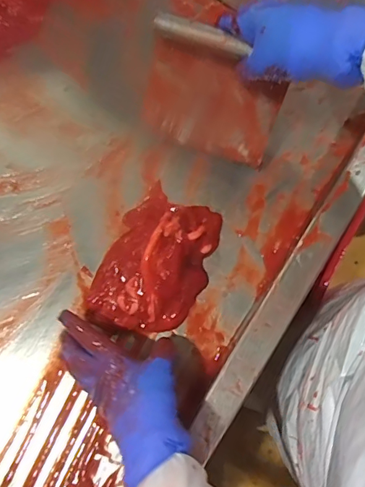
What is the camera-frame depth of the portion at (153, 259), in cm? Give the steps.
Opposite edges: (160, 186), (92, 323)
True size across the view ≈ 18.0 cm
Apparent size = √((160 − 92)² + (323 − 186)²) = 153 px
Focal length ≈ 450 px
Depth = focal length × true size / apparent size = 450 × 18.0 / 153 = 52.9 cm
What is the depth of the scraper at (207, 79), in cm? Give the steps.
Opposite edges: (150, 67), (279, 110)
True size across the view ≈ 15.1 cm
Apparent size = √((279 − 150)² + (110 − 67)²) = 136 px
Depth = focal length × true size / apparent size = 450 × 15.1 / 136 = 50.0 cm
